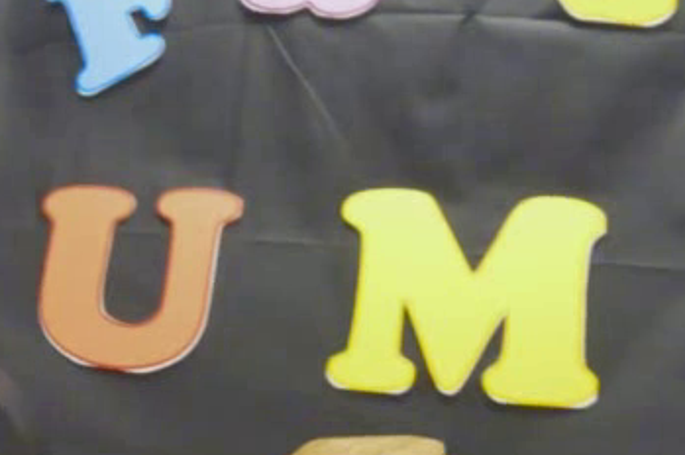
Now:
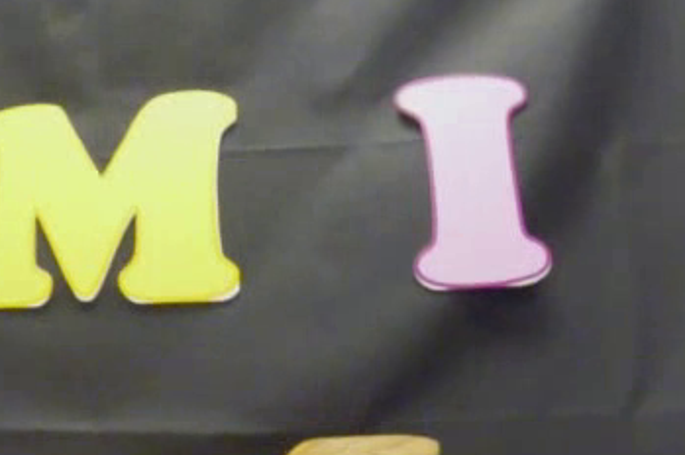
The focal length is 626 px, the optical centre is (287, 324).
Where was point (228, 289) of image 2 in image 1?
[586, 397]
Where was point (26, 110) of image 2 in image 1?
[395, 194]
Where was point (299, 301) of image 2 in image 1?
[647, 414]
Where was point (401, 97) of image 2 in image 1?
out of view
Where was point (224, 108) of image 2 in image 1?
[595, 219]
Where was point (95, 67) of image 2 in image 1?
[467, 158]
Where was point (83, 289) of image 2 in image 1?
[446, 382]
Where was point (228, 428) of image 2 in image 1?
out of view
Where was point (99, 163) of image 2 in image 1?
[470, 260]
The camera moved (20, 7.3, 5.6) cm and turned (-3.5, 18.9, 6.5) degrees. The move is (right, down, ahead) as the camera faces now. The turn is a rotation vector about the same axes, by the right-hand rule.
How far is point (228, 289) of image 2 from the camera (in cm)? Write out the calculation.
In image 1: (586, 397)
Lens distortion: too large to triangulate
Estimated depth ≈ 73.3 cm
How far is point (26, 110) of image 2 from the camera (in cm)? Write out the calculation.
In image 1: (395, 194)
Lens distortion: too large to triangulate
Estimated depth ≈ 72.9 cm
